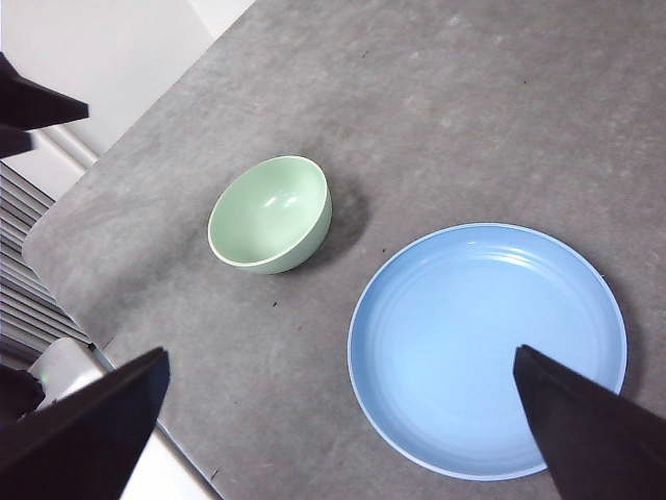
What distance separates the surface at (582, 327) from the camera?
about 34.3 centimeters

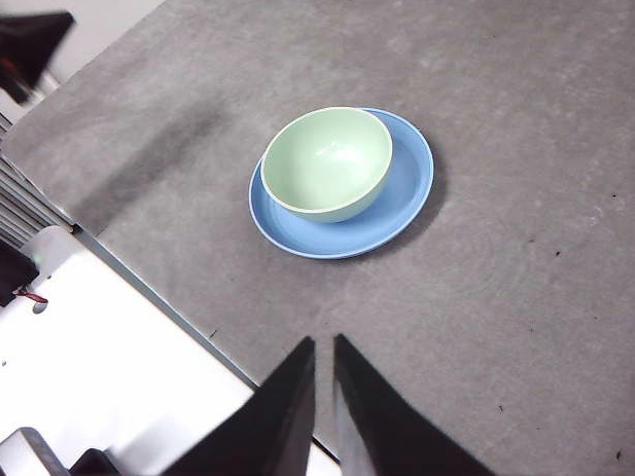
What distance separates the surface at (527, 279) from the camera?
about 40.5 centimeters

